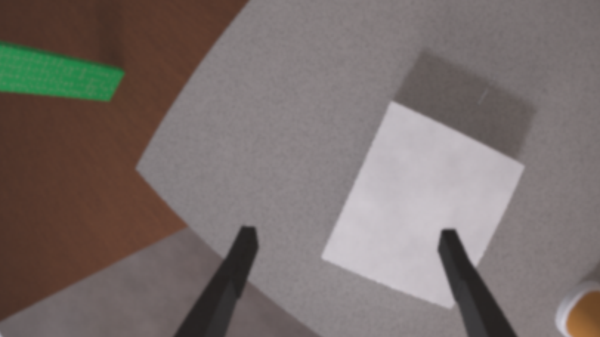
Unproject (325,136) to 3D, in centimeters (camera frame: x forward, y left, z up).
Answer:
(35.9, -2.9, 3.6)

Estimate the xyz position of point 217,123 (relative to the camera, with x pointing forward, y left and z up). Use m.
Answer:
(0.387, 0.103, 0.055)

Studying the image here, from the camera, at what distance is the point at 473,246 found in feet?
0.909

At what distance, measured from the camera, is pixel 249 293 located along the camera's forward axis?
83.0 centimetres

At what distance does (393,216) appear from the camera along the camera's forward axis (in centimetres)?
29.2

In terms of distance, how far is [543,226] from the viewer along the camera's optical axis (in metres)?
0.309

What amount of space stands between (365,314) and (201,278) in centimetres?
51.6

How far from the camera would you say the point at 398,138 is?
11.18 inches

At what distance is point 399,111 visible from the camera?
281 millimetres

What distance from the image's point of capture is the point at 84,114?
1.590 m

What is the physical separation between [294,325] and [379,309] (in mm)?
542

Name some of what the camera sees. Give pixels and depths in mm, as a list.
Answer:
- box (418, 201): 285 mm

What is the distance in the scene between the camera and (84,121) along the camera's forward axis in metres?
1.594
